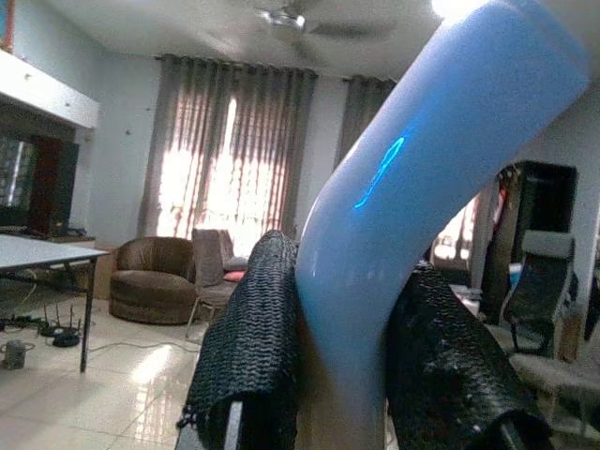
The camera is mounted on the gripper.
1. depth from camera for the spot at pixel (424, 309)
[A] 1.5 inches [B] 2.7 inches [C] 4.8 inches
[B]
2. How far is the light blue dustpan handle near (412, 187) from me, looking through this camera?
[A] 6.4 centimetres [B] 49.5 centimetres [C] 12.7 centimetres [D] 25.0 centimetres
[A]
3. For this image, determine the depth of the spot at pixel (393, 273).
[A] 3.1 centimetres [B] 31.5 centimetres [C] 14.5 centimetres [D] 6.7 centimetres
[D]
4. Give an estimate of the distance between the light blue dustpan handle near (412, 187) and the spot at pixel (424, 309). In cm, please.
2.2 centimetres
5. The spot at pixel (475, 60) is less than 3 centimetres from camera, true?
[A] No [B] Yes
[A]
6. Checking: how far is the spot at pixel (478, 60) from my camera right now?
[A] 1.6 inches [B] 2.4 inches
[B]
